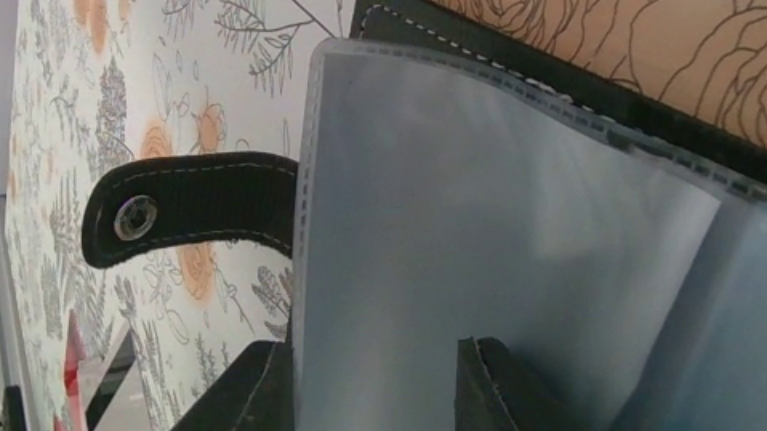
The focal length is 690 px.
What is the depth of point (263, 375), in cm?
8.0
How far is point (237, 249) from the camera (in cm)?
17.8
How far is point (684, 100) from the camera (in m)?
0.075
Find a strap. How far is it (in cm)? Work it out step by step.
Location: (200, 197)
Edges: (186, 157), (192, 242)
Size in the image = sqrt((192 - 186)^2 + (242 - 157)^2) = 85 px
Actual size: about 1.8 cm
Depth = focal length * actual size / size in the image = 690 * 1.8 / 85 = 14.6 cm
